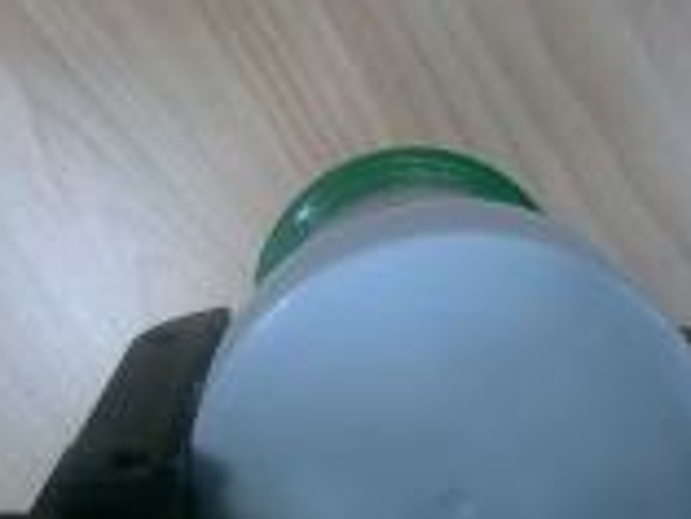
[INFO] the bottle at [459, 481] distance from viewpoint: 7.8 centimetres.
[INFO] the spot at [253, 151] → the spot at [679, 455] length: 17.0 centimetres.
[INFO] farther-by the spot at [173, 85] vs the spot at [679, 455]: 15.5 centimetres.
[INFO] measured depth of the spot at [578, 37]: 23.5 centimetres.
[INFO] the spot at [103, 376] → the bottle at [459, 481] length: 17.9 centimetres.
